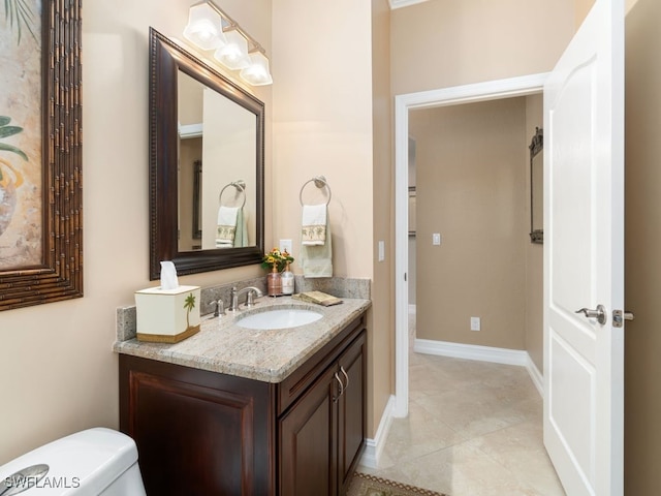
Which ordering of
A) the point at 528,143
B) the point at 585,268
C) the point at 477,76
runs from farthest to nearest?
the point at 528,143
the point at 477,76
the point at 585,268

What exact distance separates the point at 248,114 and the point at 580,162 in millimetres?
1516

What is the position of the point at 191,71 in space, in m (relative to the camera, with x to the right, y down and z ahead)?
(-0.55, -0.70, 1.31)

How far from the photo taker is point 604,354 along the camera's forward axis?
111 centimetres

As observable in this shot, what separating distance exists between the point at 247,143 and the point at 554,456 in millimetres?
2201

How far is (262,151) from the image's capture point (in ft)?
5.94

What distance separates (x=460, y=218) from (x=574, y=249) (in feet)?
5.84

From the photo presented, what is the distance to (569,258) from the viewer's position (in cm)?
144

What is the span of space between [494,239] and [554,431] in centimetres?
174

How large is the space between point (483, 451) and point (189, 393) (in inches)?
65.6

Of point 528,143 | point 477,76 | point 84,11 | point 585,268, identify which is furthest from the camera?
point 528,143

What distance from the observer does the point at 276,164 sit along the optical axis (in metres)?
1.91

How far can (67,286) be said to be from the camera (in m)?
0.92

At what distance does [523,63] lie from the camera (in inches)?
73.7

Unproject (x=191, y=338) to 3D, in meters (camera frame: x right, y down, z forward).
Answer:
(-0.46, 0.30, 1.09)

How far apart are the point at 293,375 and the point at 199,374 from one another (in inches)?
10.7

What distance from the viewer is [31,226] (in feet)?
2.79

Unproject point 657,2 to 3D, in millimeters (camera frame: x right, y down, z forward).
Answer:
(1107, -831, 1115)

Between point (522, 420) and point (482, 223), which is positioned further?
point (482, 223)

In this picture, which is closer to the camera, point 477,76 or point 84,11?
point 84,11

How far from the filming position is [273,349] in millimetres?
996

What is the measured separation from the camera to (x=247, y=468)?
908mm

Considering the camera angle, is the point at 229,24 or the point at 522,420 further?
the point at 522,420
